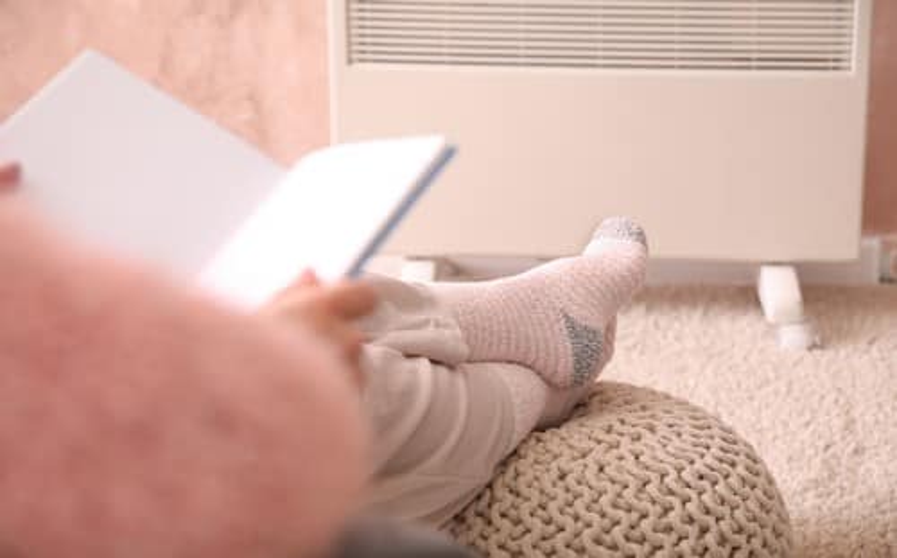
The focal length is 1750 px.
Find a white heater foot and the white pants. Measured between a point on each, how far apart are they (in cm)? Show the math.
White heater foot: at (784, 307), depth ≈ 208.6 cm
White pants: at (431, 408), depth ≈ 122.1 cm
Gap in the image plane ≈ 41.6 cm
Depth gap = 208.6 − 122.1 = 86.5 cm
Straight-line distance = √(gap in the image plane² + depth gap²) = √(41.6² + 86.5²) = 96.0 cm
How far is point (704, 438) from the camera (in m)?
1.35
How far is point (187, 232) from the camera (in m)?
1.05
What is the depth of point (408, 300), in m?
1.36
